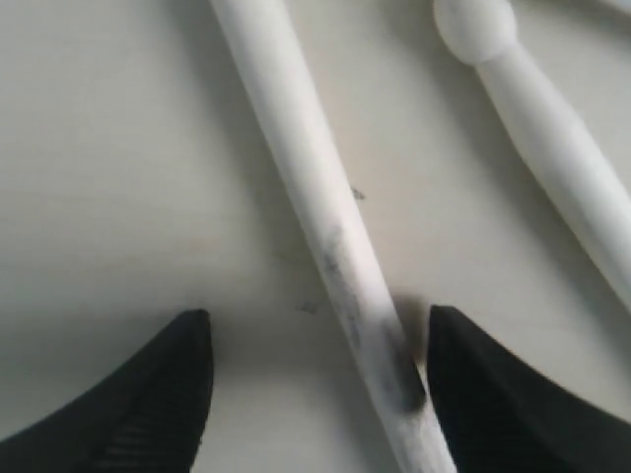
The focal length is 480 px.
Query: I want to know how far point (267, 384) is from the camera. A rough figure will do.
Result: Looks like 13 cm.
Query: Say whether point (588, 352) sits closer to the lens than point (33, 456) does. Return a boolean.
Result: false
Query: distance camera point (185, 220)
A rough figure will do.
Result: 11 cm, roughly.
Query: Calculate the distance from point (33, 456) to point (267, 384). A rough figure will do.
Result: I get 7 cm.
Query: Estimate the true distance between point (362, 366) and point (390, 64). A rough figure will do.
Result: About 7 cm.
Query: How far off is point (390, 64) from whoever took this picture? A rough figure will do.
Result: Approximately 11 cm.
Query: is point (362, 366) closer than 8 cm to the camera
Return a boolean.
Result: false
